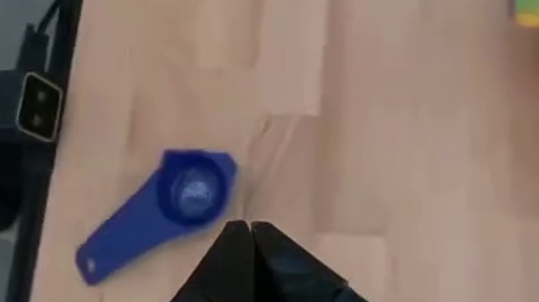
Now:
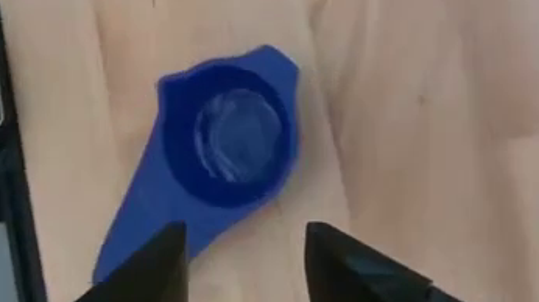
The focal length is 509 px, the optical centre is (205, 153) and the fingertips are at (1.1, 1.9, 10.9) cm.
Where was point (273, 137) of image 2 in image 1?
[213, 198]
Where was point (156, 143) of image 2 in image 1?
[152, 183]
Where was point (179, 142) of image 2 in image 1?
[165, 186]
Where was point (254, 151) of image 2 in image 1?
[202, 202]
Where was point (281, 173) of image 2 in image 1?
[214, 217]
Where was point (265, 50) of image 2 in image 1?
[225, 154]
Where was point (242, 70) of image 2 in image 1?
[211, 160]
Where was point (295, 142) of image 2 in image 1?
[225, 203]
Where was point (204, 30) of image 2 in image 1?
[194, 133]
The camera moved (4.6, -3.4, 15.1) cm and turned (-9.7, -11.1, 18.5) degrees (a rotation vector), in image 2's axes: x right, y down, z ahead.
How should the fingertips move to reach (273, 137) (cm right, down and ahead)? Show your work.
Same point in image 1: (213, 198)
Lens distortion: small
Without the rotation = (213, 198) rotated by (9.7, 11.1, -18.5) degrees = (312, 92)
Disparity in y = 92 - 137 = -45 px
Pixels from centre = 92 - 153 = -61 px
Depth = (focal length * move down - pixels from centre * move ahead) / disparity = (509 * (-3.4) - (-61) * 15.1) / (-45) = (-1730.6 - (-921.1)) / (-45) = -809.5 / (-45) = 18.0 cm
Right of the camera = (x - centre x) * depth / focal length = (273 - 205) * 18.0 / 509 = 2.4 cm
Down from the camera = (y - centre y) * depth / focal length = (137 - 153) * 18.0 / 509 = -0.6 cm
Offset = (right, down, depth) - fingertips = (2.4, -0.6, 18.0) - (1.1, 1.9, 10.9) = (1.3, -2.5, 7.1) cm
Would closing now pinch that exact spot? no
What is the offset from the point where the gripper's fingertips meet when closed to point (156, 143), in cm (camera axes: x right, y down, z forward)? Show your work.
Same point in image 1: (152, 183)
Lens distortion: small
Without the rotation = (152, 183) rotated by (9.7, 11.1, -18.5) degrees = (248, 97)
Disparity in x = 248 - 156 = 92 px
Pixels from centre = 248 - 205 = 43 px
Depth = (focal length * move right - pixels from centre * move ahead) / disparity = (509 * 4.6 - 43 * 15.1) / 92 = (2341.4 - 649.3) / 92 = 1692.1 / 92 = 18.4 cm
Right of the camera = (x - centre x) * depth / focal length = (156 - 205) * 18.4 / 509 = -1.8 cm
Down from the camera = (y - centre y) * depth / focal length = (143 - 153) * 18.4 / 509 = -0.4 cm
Offset = (right, down, depth) - fingertips = (-1.8, -0.4, 18.4) - (1.1, 1.9, 10.9) = (-2.9, -2.3, 7.5) cm
Would closing now pinch that exact spot? no
